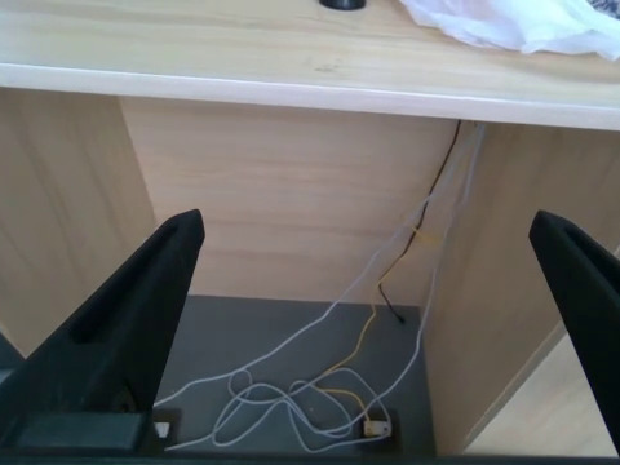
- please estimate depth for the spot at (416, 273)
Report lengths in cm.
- It's 116.7 centimetres away.
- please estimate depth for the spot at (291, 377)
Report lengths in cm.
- It's 114.0 centimetres away.
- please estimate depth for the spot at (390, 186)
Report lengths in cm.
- It's 98.1 centimetres away.
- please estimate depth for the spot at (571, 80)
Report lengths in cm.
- It's 33.0 centimetres away.
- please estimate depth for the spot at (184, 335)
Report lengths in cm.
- It's 121.4 centimetres away.
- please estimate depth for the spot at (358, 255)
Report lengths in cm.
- It's 115.1 centimetres away.
